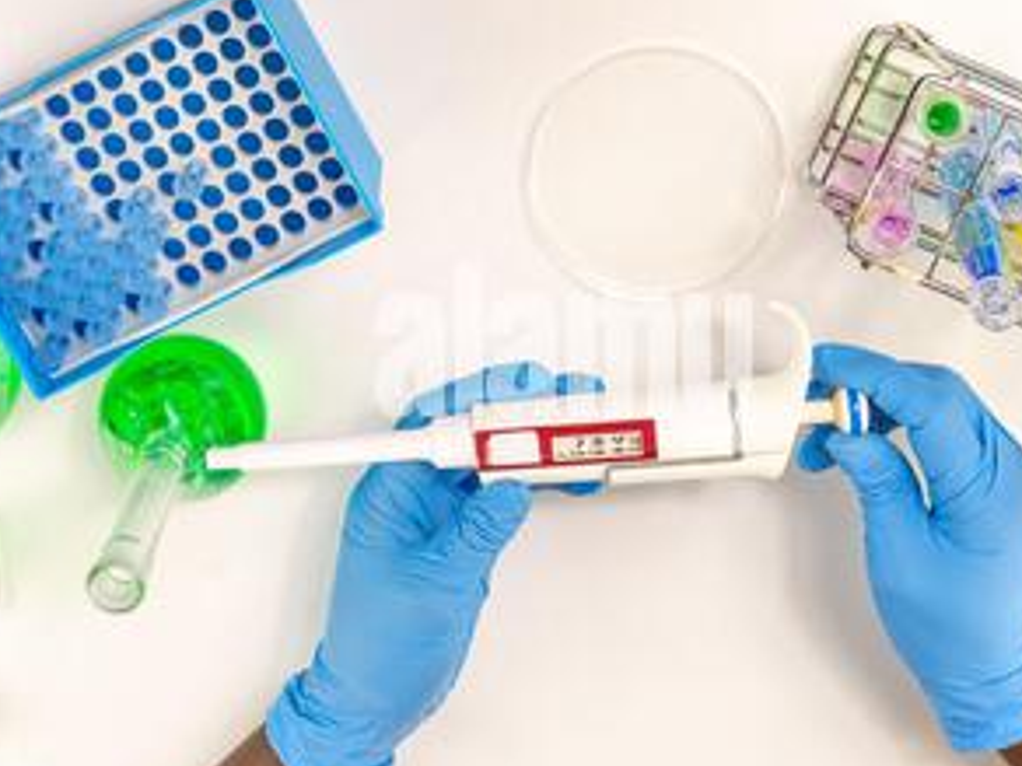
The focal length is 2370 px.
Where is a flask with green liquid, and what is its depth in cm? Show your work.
Position in the image: (166, 445)
Endpoints: (106, 610), (208, 341)
Apparent size = sqrt((208 - 106)^2 + (610 - 341)^2) = 288 px
Actual size: about 9.3 cm
Distance from the camera = focal length * actual size / apparent size = 2370 * 9.3 / 288 = 76.5 cm
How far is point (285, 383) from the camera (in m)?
0.785
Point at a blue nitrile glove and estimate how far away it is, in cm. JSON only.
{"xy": [404, 603], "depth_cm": 74.6}
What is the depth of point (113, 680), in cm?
79.7
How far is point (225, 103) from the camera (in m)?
0.744
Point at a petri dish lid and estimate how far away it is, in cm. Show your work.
Position in the image: (656, 173)
Endpoints: (533, 229), (775, 113)
Apparent size = sqrt((775 - 533)^2 + (229 - 113)^2) = 268 px
Actual size: about 8.8 cm
Distance from the camera = focal length * actual size / apparent size = 2370 * 8.8 / 268 = 77.8 cm
